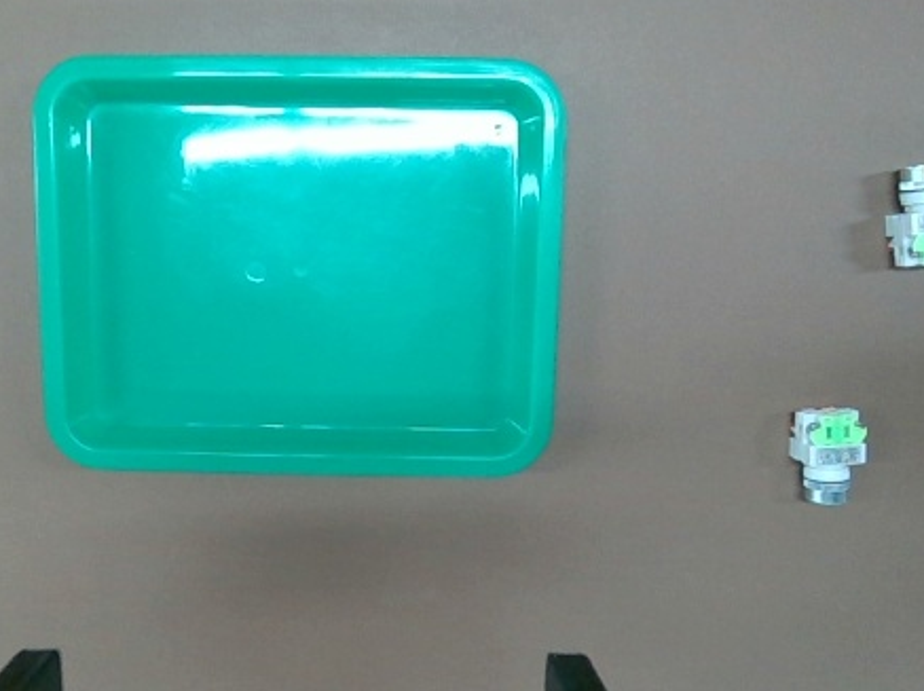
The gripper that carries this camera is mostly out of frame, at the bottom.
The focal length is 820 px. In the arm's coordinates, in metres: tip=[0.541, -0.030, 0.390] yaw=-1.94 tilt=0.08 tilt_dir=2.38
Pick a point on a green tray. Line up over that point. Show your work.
Green tray: at (301, 252)
Going straight down, the gripper lands at: (360, 358)
Error right in the picture ~ -0.038 m
Error up in the picture ~ 0.072 m
Picture right, in the arm's axes = (cos(yaw), sin(yaw)) = (cos(-1.94), sin(-1.94)) = (-0.361, -0.933)
Picture up, in the arm's axes = (-sin(yaw), cos(yaw)) = (0.933, -0.361)
Move = error right * picture right + error up * picture up = -0.038 * (-0.361, -0.933) + 0.072 * (0.933, -0.361) = (0.081, 0.009) m
Goal = tip + move = (0.541, -0.030) + (0.081, 0.009) = (0.622, -0.021) m
Distance to move = sqrt(0.081**2 + 0.009**2) = 0.081 m
Already lined up (within 0.02 m)? 0.081 >= 0.02, so no
